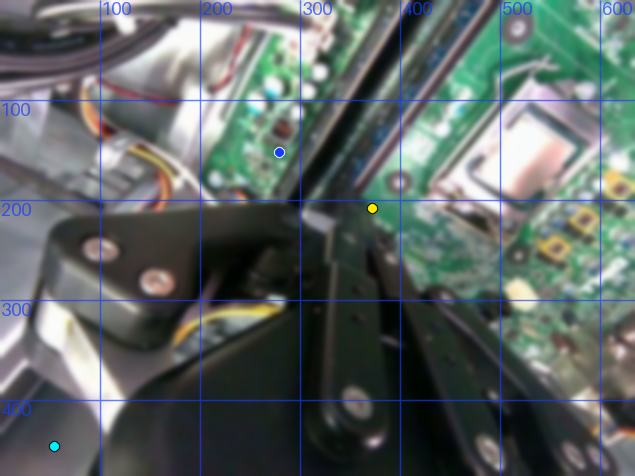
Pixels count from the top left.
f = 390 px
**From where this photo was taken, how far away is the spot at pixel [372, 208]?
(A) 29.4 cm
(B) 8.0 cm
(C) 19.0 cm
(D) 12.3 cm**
(C) 19.0 cm

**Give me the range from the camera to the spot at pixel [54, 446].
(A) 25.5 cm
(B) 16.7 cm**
(B) 16.7 cm

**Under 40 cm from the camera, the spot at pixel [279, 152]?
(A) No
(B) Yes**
(B) Yes

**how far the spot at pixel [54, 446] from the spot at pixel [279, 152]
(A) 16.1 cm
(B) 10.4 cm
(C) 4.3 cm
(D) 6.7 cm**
(A) 16.1 cm

